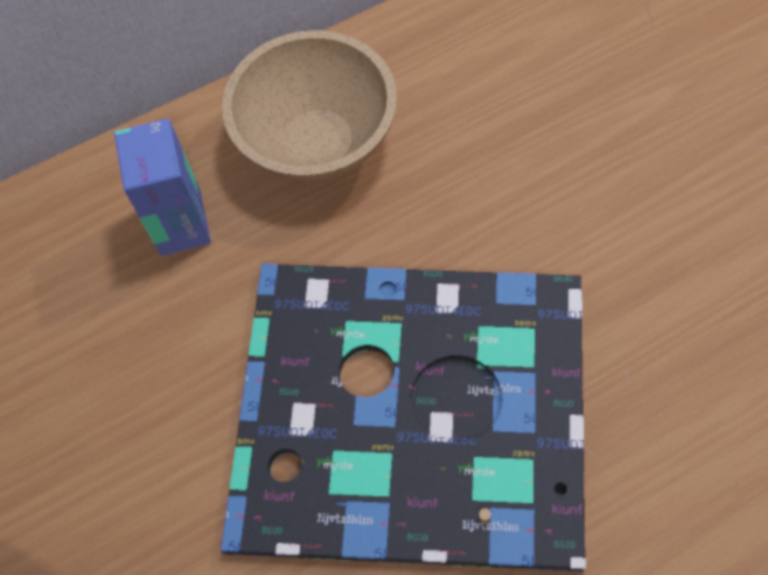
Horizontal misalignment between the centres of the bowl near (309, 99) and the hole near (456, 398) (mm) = 159
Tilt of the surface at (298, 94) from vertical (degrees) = 40
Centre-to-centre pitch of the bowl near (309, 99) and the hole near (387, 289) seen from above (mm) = 97
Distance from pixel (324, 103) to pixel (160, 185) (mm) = 117
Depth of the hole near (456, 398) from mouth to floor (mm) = 5
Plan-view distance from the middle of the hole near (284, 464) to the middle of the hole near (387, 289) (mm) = 94
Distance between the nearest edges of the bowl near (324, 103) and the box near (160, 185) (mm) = 23
